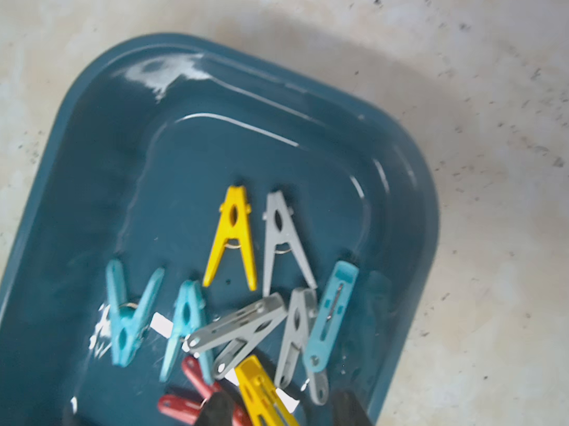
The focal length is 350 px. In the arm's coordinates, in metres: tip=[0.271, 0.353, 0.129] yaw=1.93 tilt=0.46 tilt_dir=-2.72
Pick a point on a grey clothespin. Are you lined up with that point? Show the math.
Grey clothespin: at (282, 234)
Where the gripper would land: (293, 283)
Gap right in the image ≈ -0.007 m
Gap up in the image ≈ 0.028 m
Image right, in the arm's axes = (cos(yaw), sin(yaw)) = (cos(1.93), sin(1.93)) = (-0.352, 0.936)
Image up, in the arm's axes = (-sin(yaw), cos(yaw)) = (-0.936, -0.352)
Move = gap right × image right + gap up × image up = -0.007 × (-0.352, 0.936) + 0.028 × (-0.936, -0.352) = (-0.024, -0.016) m
Target = tip + move = (0.271, 0.353) + (-0.024, -0.016) = (0.247, 0.337) m
Length of the move = √((-0.024)² + (-0.016)²) = 0.029 m
Lined up (within 0.02 m)? 0.029 ≥ 0.02, so no
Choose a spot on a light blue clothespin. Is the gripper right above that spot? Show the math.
Light blue clothespin: at (129, 319)
Where the gripper would land: (293, 283)
Gap right in the image ≈ -0.093 m
Gap up in the image ≈ -0.018 m
Image right, in the arm's axes = (cos(yaw), sin(yaw)) = (cos(1.93), sin(1.93)) = (-0.352, 0.936)
Image up, in the arm's axes = (-sin(yaw), cos(yaw)) = (-0.936, -0.352)
Move = gap right × image right + gap up × image up = -0.093 × (-0.352, 0.936) + (-0.018) × (-0.936, -0.352) = (0.050, -0.081) m
Target = tip + move = (0.271, 0.353) + (0.050, -0.081) = (0.321, 0.272) m
Length of the move = √(0.050² + (-0.081)²) = 0.095 m
Lined up (within 0.02 m)? 0.095 ≥ 0.02, so no
